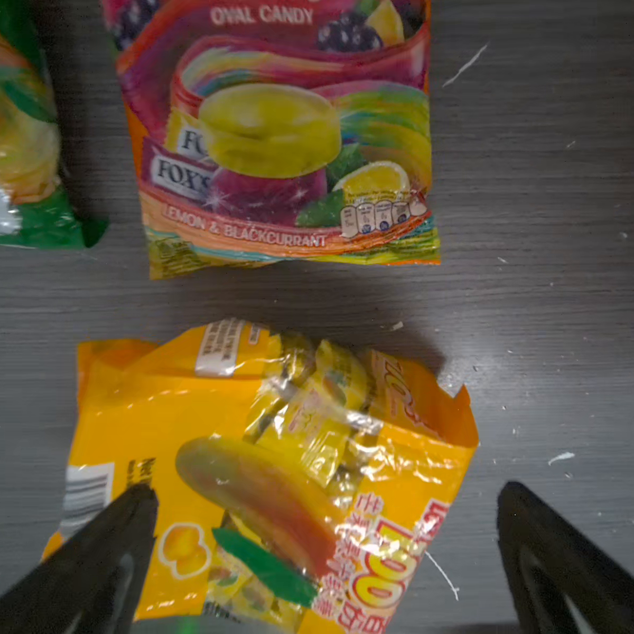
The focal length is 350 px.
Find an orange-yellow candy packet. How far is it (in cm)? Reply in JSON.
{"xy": [300, 450], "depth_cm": 13.6}
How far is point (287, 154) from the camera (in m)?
0.14
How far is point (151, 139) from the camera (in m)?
0.14
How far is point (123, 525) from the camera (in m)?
0.08
